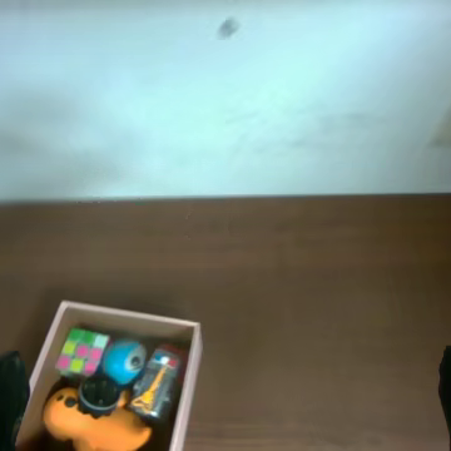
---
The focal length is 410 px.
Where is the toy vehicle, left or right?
left
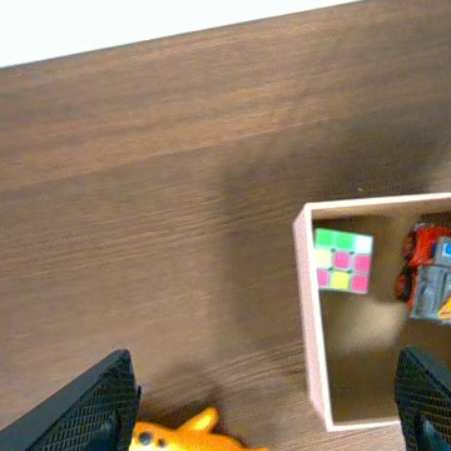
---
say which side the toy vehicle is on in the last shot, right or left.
right
